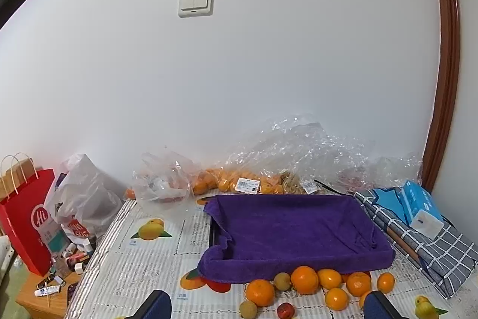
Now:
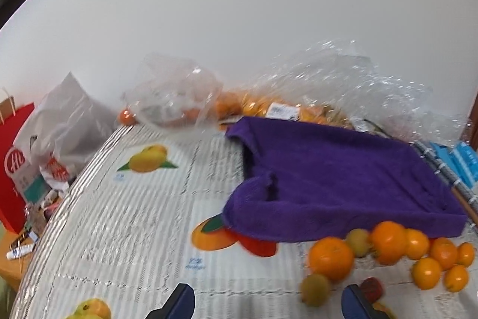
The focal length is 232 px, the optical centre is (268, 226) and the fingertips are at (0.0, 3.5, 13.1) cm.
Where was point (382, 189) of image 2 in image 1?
[316, 240]
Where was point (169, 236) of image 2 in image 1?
[166, 282]
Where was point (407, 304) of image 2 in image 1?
out of view
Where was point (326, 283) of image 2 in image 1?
[255, 307]
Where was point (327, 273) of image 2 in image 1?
[255, 301]
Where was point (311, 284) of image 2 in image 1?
[245, 308]
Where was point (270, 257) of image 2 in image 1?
[225, 292]
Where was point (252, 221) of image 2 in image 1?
[213, 272]
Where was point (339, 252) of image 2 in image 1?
[262, 289]
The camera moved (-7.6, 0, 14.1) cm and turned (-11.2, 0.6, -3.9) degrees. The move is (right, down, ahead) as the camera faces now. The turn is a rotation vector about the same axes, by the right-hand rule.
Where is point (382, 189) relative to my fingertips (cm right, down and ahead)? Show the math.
Same point in image 1: (316, 240)
Lens distortion: too large to triangulate
Depth ≈ 30.6 cm
Right of the camera ≈ 16.6 cm
Down from the camera ≈ -5.3 cm
From the fingertips = (right, down, depth) - fingertips = (16.6, -5.3, 30.6) - (0.0, 3.5, 13.1) = (16.6, -8.8, 17.5) cm
Between the fingers? no
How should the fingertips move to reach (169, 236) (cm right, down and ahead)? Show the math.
Same point in image 1: (166, 282)
Lens distortion: too large to triangulate
Depth ≈ 20.9 cm
Right of the camera ≈ -9.6 cm
Down from the camera ≈ 1.0 cm
From the fingertips = (right, down, depth) - fingertips = (-9.6, 1.0, 20.9) - (0.0, 3.5, 13.1) = (-9.6, -2.5, 7.8) cm
Between the fingers? no
